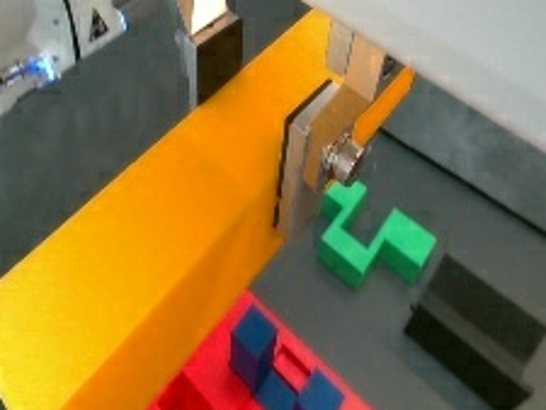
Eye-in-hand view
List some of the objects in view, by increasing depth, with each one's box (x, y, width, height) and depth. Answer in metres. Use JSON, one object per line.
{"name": "dark blue block", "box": [231, 306, 46, 85], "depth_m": 0.332}
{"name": "green block", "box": [318, 182, 119, 107], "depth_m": 0.479}

